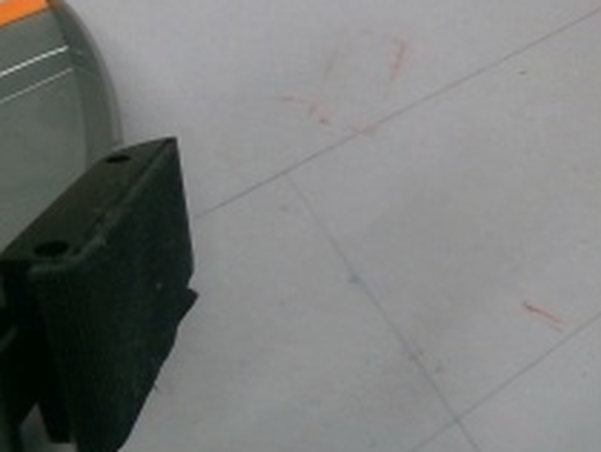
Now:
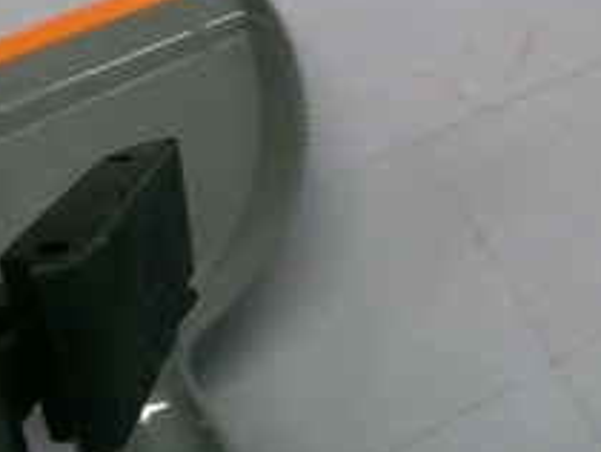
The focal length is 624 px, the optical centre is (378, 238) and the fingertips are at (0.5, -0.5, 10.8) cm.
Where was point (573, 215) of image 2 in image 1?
[465, 243]
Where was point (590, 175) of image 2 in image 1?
[481, 195]
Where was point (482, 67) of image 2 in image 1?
[349, 85]
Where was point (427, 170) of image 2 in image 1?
[290, 206]
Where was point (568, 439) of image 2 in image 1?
out of view
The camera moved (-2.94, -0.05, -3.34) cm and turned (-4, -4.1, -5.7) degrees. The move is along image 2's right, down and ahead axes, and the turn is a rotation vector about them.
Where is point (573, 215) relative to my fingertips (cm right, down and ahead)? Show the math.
In image 1: (465, 243)
Lens distortion: small
With the camera's turn undone = (465, 243) rotated by (4, 4.1, 5.7) degrees = (512, 210)
Disparity in x = 512 - 573 = -61 px
Pixels from centre = 512 - 378 = 134 px
Depth = (focal length × move right - pixels from centre × move ahead) / disparity = (624 × (-2.94) - 134 × (-3.34)) / (-61) = (-1834.56 - (-447.56)) / (-61) = -1387 / (-61) = 22.7 cm
Right of the camera = (x - centre x) × depth / focal length = (573 - 378) × 22.7 / 624 = 7.1 cm
Down from the camera = (y - centre y) × depth / focal length = (215 - 238) × 22.7 / 624 = -0.8 cm
From the fingertips = (right, down, depth) - fingertips = (7.1, -0.8, 22.7) - (0.5, -0.5, 10.8) = (6.6, -0.3, 11.9) cm
Between the fingers? no
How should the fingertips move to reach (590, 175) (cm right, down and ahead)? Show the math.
In image 1: (481, 195)
Lens distortion: small
With the camera's turn undone = (481, 195) rotated by (4, 4.1, 5.7) degrees = (534, 163)
Disparity in x = 534 - 590 = -56 px
Pixels from centre = 534 - 378 = 156 px
Depth = (focal length × move right - pixels from centre × move ahead) / disparity = (624 × (-2.94) - 156 × (-3.34)) / (-56) = (-1834.56 - (-521.04)) / (-56) = -1313.52 / (-56) = 23.5 cm
Right of the camera = (x - centre x) × depth / focal length = (590 - 378) × 23.5 / 624 = 8.0 cm
Down from the camera = (y - centre y) × depth / focal length = (175 - 238) × 23.5 / 624 = -2.4 cm
From the fingertips = (right, down, depth) - fingertips = (8.0, -2.4, 23.5) - (0.5, -0.5, 10.8) = (7.5, -1.9, 12.7) cm
Between the fingers? no
